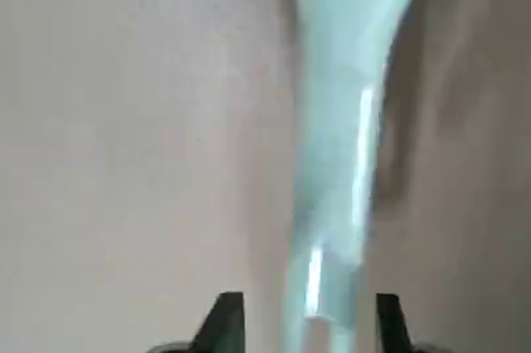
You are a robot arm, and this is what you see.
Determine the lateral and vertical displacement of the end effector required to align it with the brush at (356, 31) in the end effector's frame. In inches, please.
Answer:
0.5 inches to the right and 3.3 inches up
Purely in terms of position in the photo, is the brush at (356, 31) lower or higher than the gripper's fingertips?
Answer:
higher
